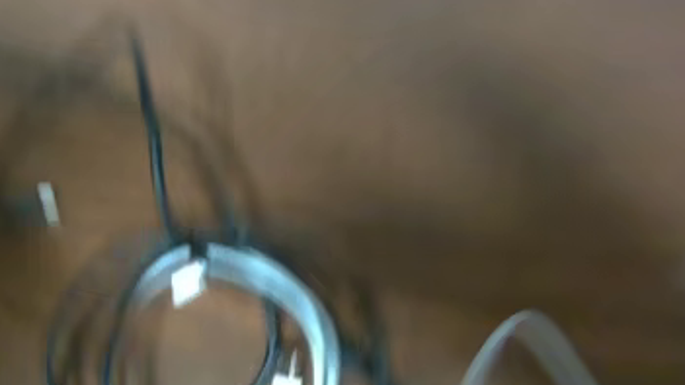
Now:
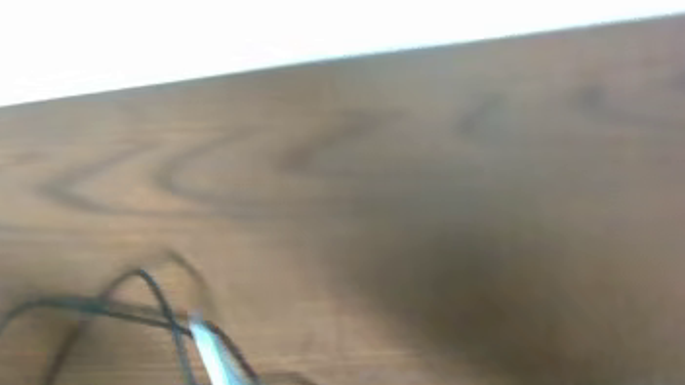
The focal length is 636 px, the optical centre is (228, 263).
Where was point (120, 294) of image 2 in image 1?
[97, 62]
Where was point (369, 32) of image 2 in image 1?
out of view
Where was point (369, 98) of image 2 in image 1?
out of view
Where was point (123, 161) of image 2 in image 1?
out of view
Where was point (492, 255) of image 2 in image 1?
[618, 79]
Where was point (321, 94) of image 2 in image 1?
out of view
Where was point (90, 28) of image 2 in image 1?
out of view
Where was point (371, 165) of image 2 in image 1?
out of view
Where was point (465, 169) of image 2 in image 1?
out of view
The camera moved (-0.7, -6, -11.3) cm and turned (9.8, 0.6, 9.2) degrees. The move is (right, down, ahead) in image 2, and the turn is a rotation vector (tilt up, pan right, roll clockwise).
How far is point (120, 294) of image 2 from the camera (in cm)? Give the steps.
In image 1: (97, 62)
Lens distortion: small
With the camera's turn undone = (97, 62) rotated by (-9.8, -0.6, -9.2) degrees = (74, 199)
Shift in y = 199 - 294 = -95 px
Pixels from centre = 199 - 263 = -64 px
Depth = (focal length · move down - pixels from centre · move ahead) / shift = (636 · (-6) - (-64) · (-11.3)) / (-95) = (-3816 - 723.2) / (-95) = -4539.2 / (-95) = 47.8 cm
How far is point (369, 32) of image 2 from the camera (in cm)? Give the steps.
In image 1: out of view, so can't triangulate
Depth by eye ≈ 51.9 cm
